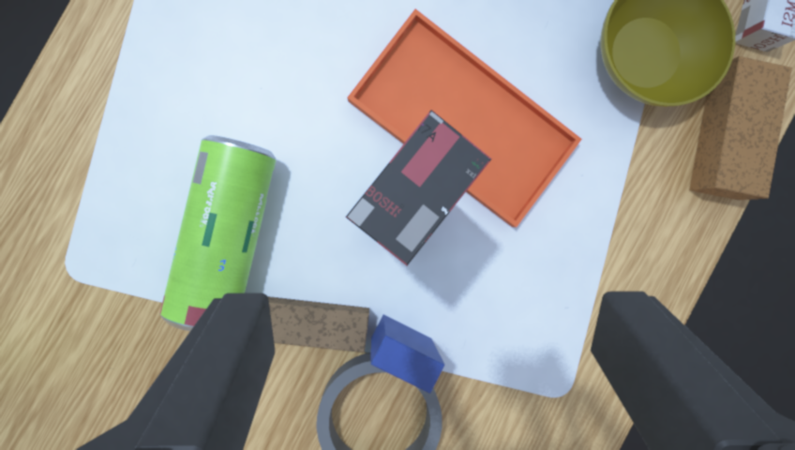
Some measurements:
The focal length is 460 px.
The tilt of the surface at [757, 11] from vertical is 0 degrees.
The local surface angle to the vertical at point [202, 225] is 81 degrees.
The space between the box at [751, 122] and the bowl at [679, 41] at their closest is 1.1 cm.
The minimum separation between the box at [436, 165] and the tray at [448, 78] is 1.0 cm.
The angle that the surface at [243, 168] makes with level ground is 28 degrees.
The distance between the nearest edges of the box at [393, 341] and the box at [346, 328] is 0.4 cm.
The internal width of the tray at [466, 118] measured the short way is 8.0 cm.
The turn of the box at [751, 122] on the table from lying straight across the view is 79 degrees.
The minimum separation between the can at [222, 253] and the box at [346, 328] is 0.5 cm.
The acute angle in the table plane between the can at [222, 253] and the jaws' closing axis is 77 degrees.
